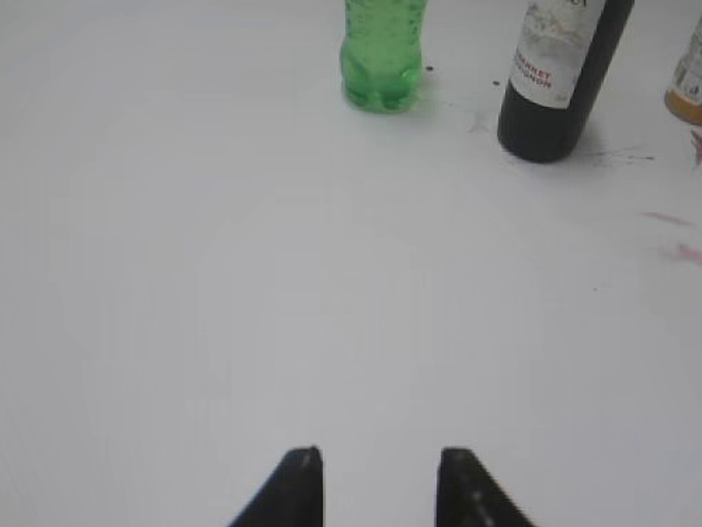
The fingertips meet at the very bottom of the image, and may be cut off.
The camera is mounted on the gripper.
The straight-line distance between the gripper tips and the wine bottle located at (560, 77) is 37.7 centimetres.
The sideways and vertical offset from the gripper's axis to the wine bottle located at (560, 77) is 11.4 centimetres to the right and 6.1 centimetres up.
